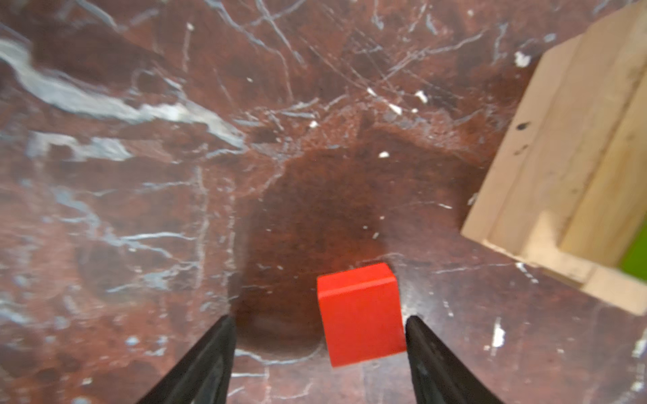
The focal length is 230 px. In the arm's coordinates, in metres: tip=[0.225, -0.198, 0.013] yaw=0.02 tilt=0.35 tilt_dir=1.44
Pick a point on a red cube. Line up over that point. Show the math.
Red cube: pixel (358, 295)
Going straight down, the gripper lands at: (320, 332)
Offset right in the image ≈ 0.014 m
Offset up in the image ≈ 0.019 m
Image right, in the arm's axes = (cos(yaw), sin(yaw)) = (cos(0.02), sin(0.02)) = (1.000, 0.020)
Image up, in the arm's axes = (-sin(yaw), cos(yaw)) = (-0.020, 1.000)
Move = offset right · image right + offset up · image up = 0.014 · (1.000, 0.020) + 0.019 · (-0.020, 1.000) = (0.014, 0.019) m
New position = tip + move = (0.225, -0.198) + (0.014, 0.019) = (0.239, -0.179) m
Distance to move = √(0.014² + 0.019²) = 0.024 m
Lined up already (within 0.02 m)? 0.024 ≥ 0.02, so no
